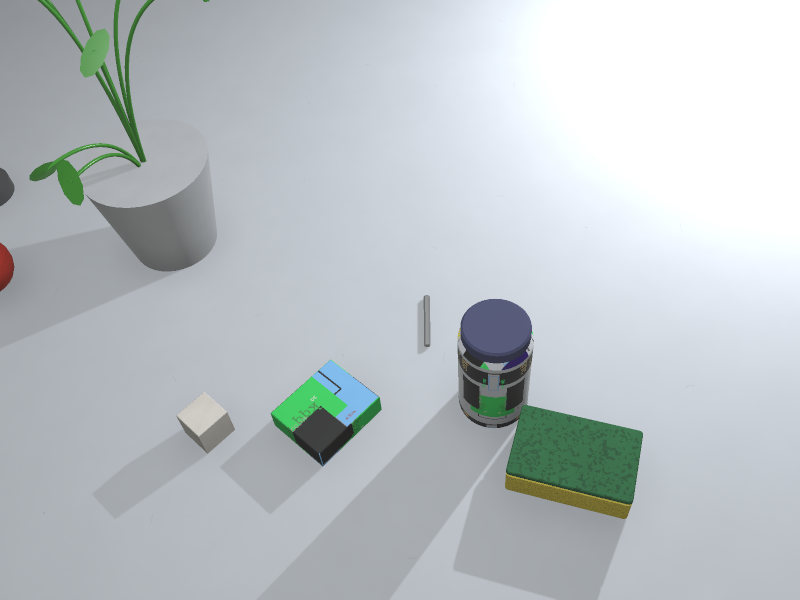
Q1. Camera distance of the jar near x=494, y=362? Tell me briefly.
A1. Roughly 710 mm.

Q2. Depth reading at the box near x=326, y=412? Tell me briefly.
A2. Somewhere near 796 mm.

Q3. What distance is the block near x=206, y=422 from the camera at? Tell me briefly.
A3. Estimated at 787 mm.

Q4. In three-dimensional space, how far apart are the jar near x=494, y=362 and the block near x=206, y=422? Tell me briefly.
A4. That's roughly 287 mm.

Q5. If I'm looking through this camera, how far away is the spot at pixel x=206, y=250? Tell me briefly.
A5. About 963 mm.

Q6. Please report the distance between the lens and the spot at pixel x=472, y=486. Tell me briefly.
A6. Its depth is about 766 mm.

